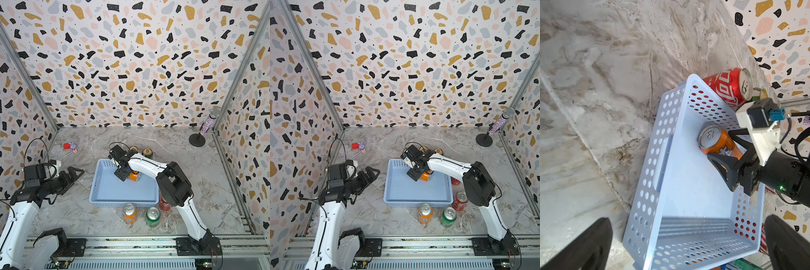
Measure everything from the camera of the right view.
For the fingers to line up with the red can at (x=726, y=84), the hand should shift 6.6cm to the right.
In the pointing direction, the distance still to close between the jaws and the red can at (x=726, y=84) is 21.3cm.
